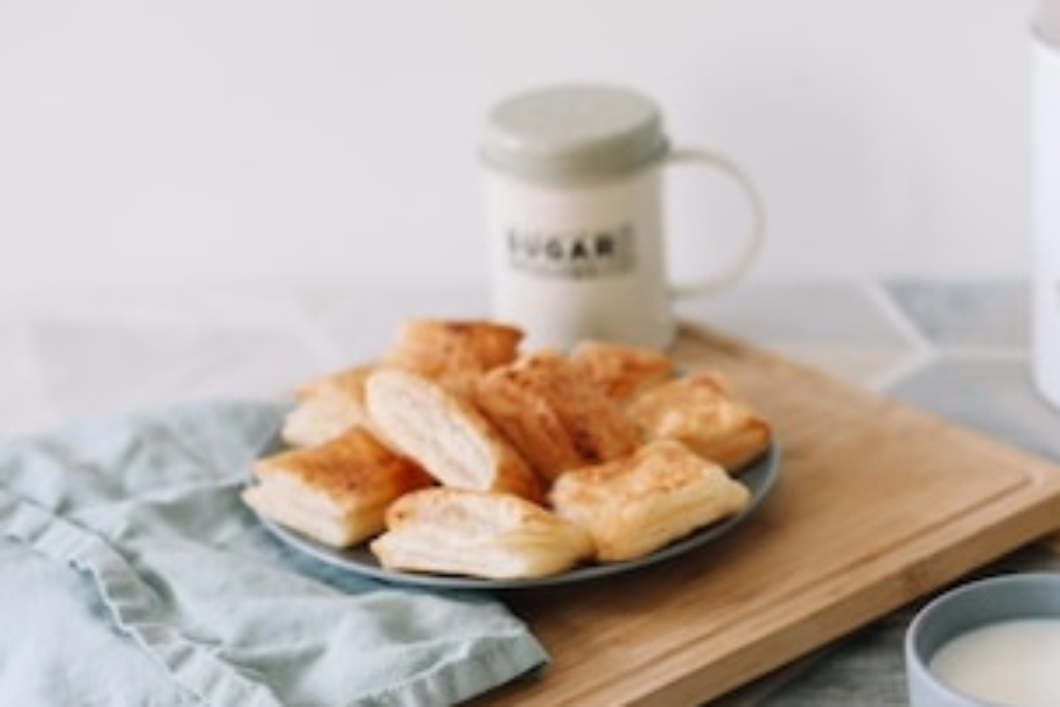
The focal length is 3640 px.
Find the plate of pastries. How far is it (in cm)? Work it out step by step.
Pixel: (509, 460)
Edges: (250, 474), (774, 453)
Size in pixels = √((774 - 250)² + (474 - 453)²) = 524 px
True size ≈ 17.9 cm
Depth = focal length × true size / size in pixels = 3640 × 17.9 / 524 = 124.3 cm
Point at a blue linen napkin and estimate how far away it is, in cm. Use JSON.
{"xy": [120, 607], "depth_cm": 119.0}
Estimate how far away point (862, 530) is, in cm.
126.6
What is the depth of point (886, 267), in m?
1.544
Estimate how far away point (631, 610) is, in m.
1.212
